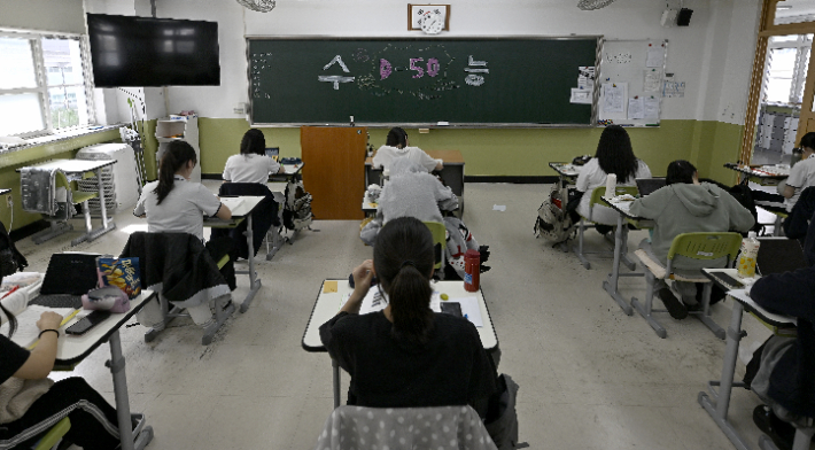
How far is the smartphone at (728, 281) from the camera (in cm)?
279.6
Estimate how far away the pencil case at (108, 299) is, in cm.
228.7
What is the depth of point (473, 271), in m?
2.525
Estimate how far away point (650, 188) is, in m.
4.207
